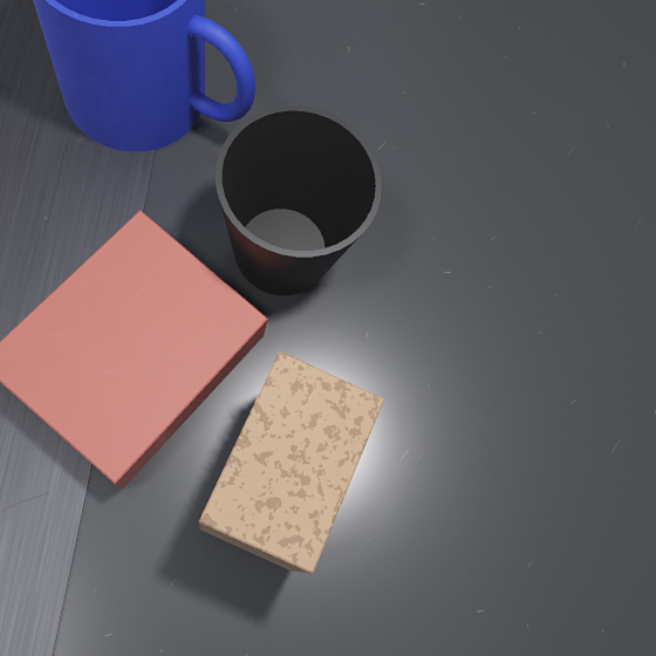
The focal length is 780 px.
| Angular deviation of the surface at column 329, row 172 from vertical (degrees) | 8 |
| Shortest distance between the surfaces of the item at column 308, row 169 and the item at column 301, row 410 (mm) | 45 |
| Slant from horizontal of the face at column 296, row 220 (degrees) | 1 |
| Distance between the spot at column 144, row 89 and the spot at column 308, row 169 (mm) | 94 |
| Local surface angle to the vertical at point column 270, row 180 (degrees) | 8 |
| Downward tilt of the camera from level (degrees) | 71 |
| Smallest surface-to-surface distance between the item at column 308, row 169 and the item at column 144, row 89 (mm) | 27 |
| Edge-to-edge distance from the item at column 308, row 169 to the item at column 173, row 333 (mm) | 14 |
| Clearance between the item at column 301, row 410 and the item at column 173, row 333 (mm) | 21 |
